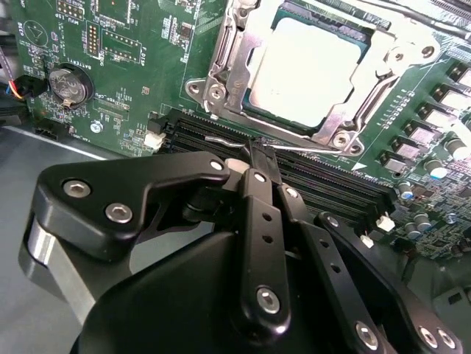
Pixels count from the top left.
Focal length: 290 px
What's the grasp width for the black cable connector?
About 1.7 cm
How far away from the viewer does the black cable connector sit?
About 15.4 cm
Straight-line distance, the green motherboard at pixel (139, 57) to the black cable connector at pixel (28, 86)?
About 6.4 cm
